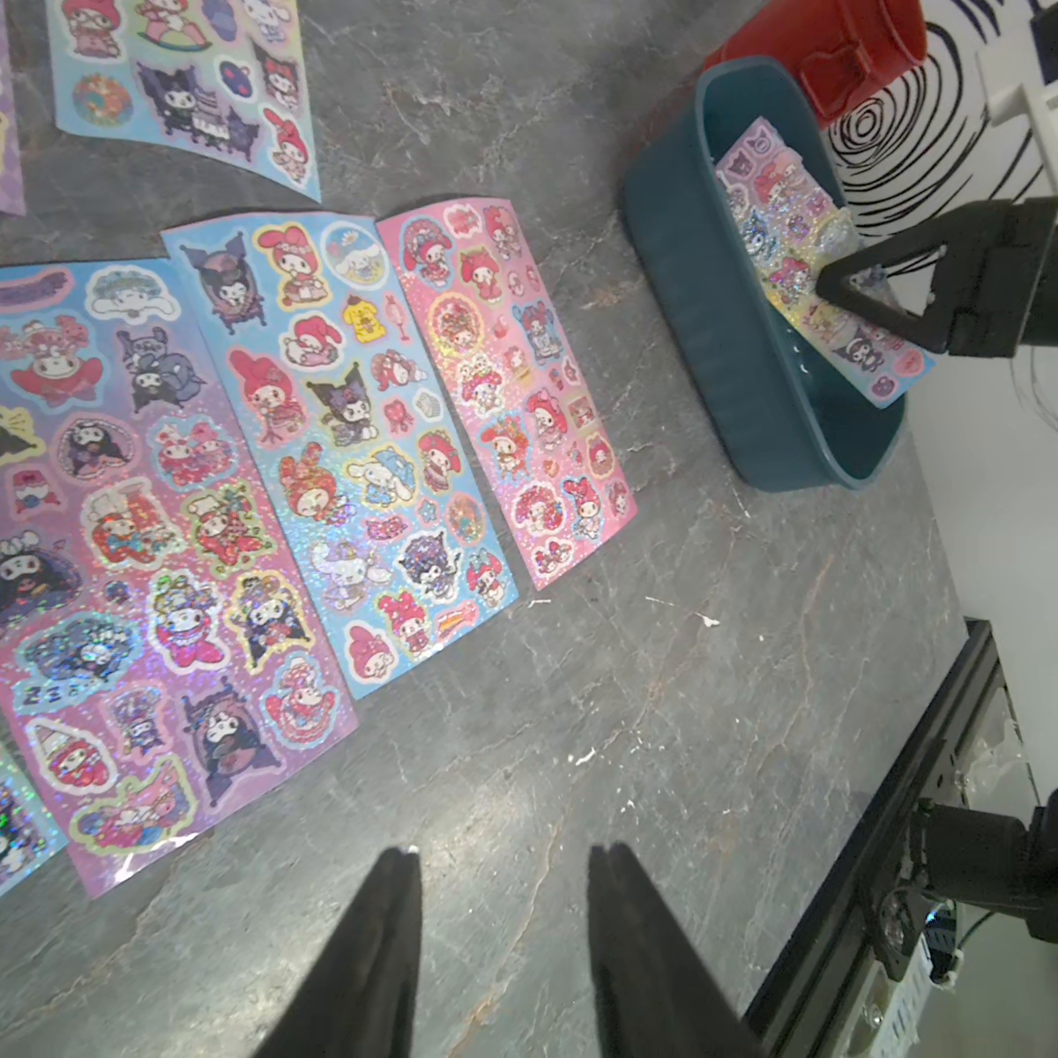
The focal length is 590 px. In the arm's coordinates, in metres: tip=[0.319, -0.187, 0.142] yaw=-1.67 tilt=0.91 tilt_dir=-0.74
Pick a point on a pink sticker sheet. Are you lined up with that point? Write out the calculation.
Pink sticker sheet: at (481, 306)
Spot straight below the gripper: (265, 771)
Gap right in the image ≈ 0.083 m
Gap up in the image ≈ 0.188 m
Image right, in the arm's axes = (cos(yaw), sin(yaw)) = (cos(-1.67), sin(-1.67)) = (-0.099, -0.995)
Image up, in the arm's axes = (-sin(yaw), cos(yaw)) = (0.995, -0.099)
Move = gap right × image right + gap up × image up = 0.083 × (-0.099, -0.995) + 0.188 × (0.995, -0.099) = (0.179, -0.101) m
Target = tip + move = (0.319, -0.187) + (0.179, -0.101) = (0.498, -0.288) m
Length of the move = √(0.179² + (-0.101)²) = 0.206 m
Lined up (within 0.02 m)? 0.206 ≥ 0.02, so no
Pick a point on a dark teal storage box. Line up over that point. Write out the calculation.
Dark teal storage box: at (804, 435)
Spot straight below the gripper: (265, 771)
Gap right in the image ≈ 0.278 m
Gap up in the image ≈ 0.156 m
Image right, in the arm's axes = (cos(yaw), sin(yaw)) = (cos(-1.67), sin(-1.67)) = (-0.099, -0.995)
Image up, in the arm's axes = (-sin(yaw), cos(yaw)) = (0.995, -0.099)
Move = gap right × image right + gap up × image up = 0.278 × (-0.099, -0.995) + 0.156 × (0.995, -0.099) = (0.128, -0.292) m
Target = tip + move = (0.319, -0.187) + (0.128, -0.292) = (0.447, -0.479) m
Length of the move = √(0.128² + (-0.292)²) = 0.319 m
Lined up to begin with (within 0.02 m)? 0.319 ≥ 0.02, so no
